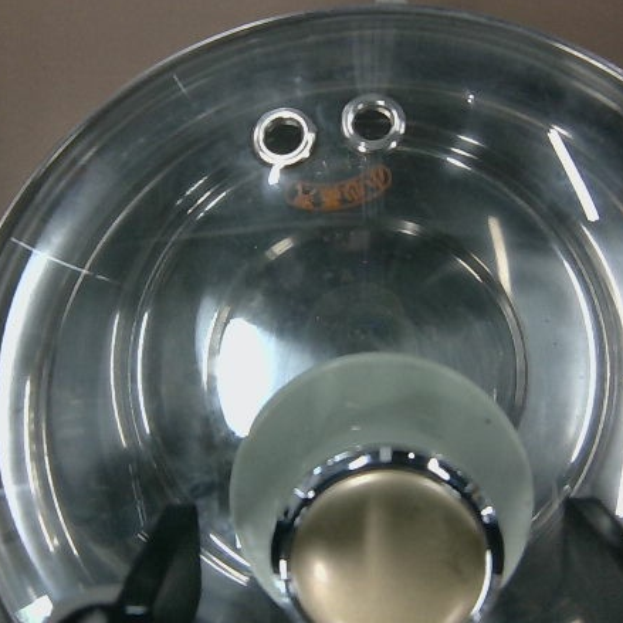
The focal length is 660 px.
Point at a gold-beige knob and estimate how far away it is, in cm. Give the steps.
Position in the image: (389, 545)
Endpoints: (291, 545), (486, 545)
Apparent size = 486 - 291 = 195 px
Physical size: about 3.6 cm
Distance from the camera = focal length * physical size / apparent size = 660 * 3.6 / 195 = 12.2 cm
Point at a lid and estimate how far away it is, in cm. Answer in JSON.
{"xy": [603, 295], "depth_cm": 22.6}
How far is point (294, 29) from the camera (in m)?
0.180
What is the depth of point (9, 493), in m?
0.188
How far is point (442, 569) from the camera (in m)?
0.120
